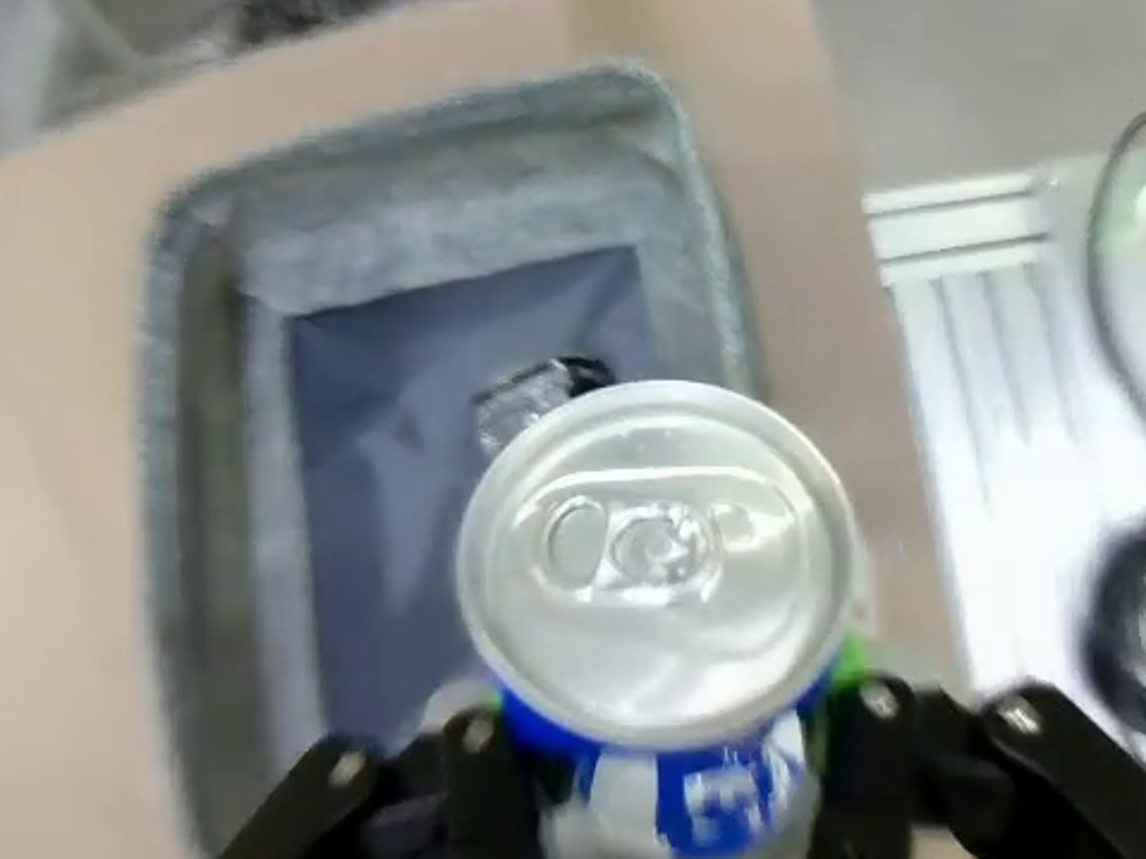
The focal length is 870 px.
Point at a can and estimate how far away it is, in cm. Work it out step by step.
Position in the image: (659, 541)
Endpoints: (458, 554), (834, 665)
Span in the image = sqrt((834 - 458)^2 + (665 - 554)^2) = 392 px
Real span: about 4.9 cm
Depth = focal length * real span / span in the image = 870 * 4.9 / 392 = 10.9 cm
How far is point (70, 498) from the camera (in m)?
0.38
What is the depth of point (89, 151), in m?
0.43
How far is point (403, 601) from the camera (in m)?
0.34
